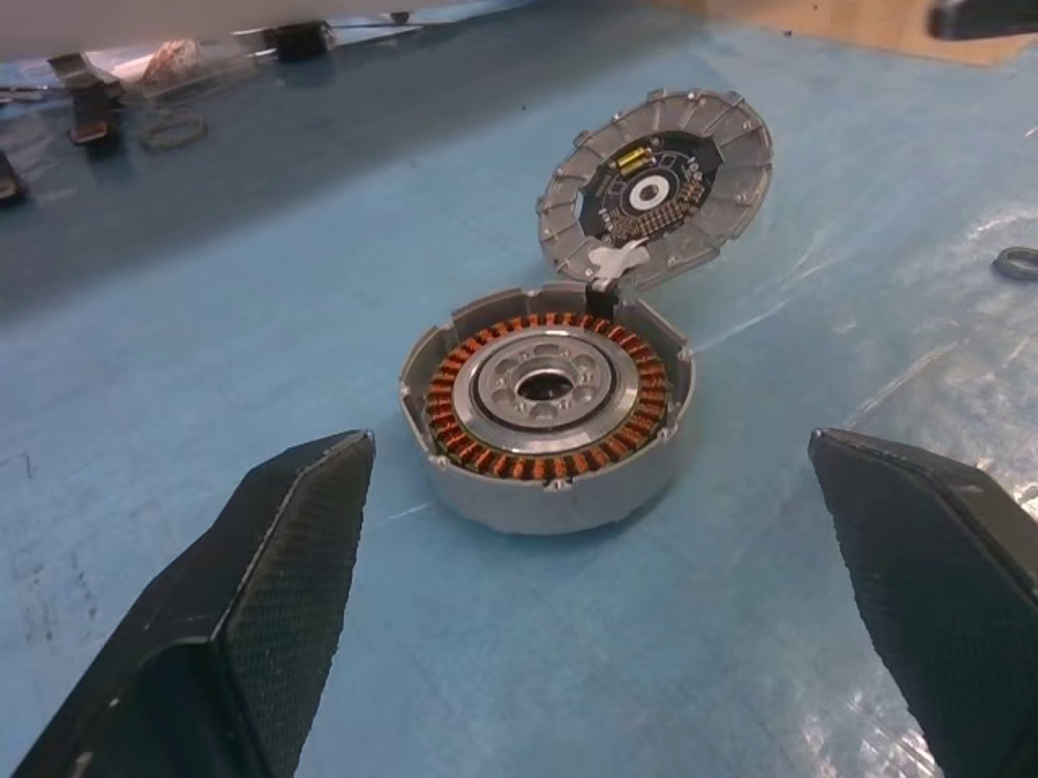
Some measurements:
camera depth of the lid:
24.9 cm
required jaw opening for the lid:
9.2 cm
